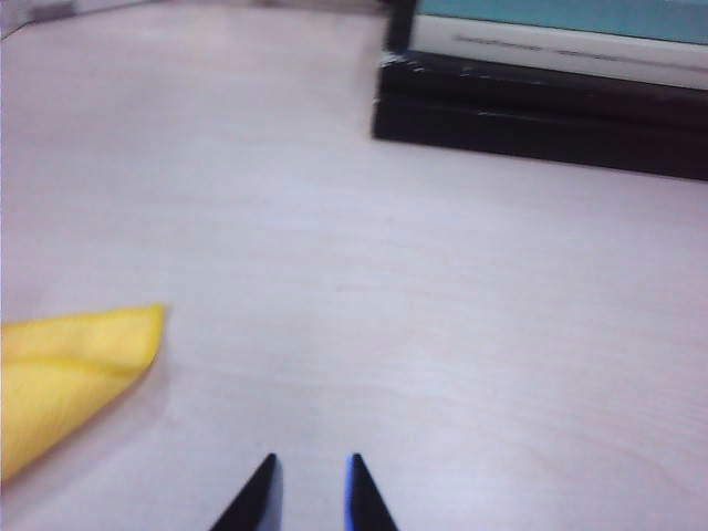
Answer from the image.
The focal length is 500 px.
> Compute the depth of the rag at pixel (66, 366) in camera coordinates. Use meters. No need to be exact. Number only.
0.19
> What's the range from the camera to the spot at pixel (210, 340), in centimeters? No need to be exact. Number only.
23
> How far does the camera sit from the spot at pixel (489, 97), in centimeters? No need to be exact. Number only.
33
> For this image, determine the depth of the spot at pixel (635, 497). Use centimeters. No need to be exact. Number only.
19
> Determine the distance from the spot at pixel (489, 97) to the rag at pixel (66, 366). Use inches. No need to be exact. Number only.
11
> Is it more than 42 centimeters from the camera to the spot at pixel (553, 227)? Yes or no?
No
